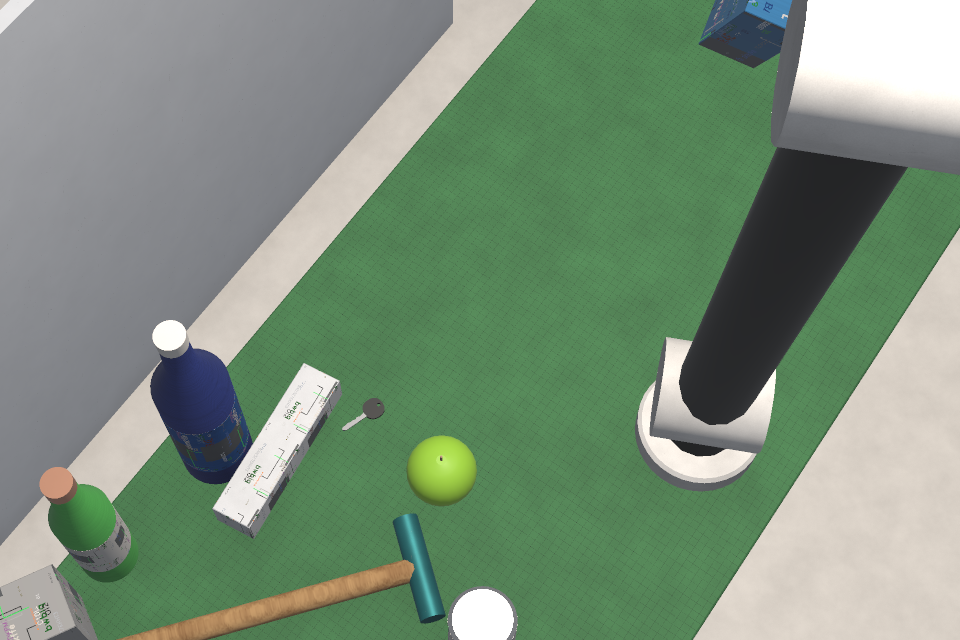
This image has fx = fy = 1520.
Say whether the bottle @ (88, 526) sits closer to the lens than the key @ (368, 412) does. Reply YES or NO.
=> YES
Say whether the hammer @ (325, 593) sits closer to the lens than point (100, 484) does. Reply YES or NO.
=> YES
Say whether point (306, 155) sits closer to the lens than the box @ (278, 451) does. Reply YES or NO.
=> NO
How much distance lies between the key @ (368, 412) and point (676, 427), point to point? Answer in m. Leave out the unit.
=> 0.34
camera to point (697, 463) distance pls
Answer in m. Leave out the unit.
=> 1.59
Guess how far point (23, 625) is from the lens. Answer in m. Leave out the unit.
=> 1.42
